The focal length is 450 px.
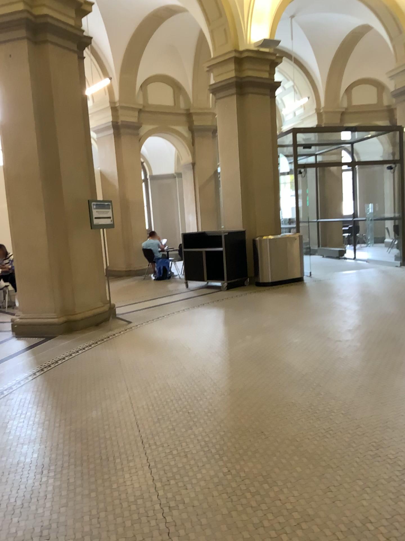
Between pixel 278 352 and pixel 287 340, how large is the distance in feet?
1.39

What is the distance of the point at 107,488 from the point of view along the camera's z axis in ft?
8.20

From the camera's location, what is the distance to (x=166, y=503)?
91.9 inches

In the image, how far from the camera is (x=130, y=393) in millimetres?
3844

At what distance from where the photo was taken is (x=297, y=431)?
2990 mm

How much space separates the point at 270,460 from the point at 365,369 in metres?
1.68

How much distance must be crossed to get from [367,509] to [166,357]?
2.85 m

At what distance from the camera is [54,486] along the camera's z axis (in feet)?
8.38

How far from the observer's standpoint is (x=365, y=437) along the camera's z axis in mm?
2850

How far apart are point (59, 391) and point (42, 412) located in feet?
1.38

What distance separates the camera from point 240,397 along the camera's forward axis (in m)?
3.61

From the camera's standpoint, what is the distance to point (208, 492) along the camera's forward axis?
240 cm

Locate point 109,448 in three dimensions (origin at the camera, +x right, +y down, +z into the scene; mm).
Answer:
(-610, 1165, 2936)

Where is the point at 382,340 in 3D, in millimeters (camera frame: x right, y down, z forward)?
(1858, 741, 4691)

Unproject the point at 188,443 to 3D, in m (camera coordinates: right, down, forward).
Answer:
(-0.10, 1.13, 2.92)

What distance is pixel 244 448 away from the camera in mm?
2822
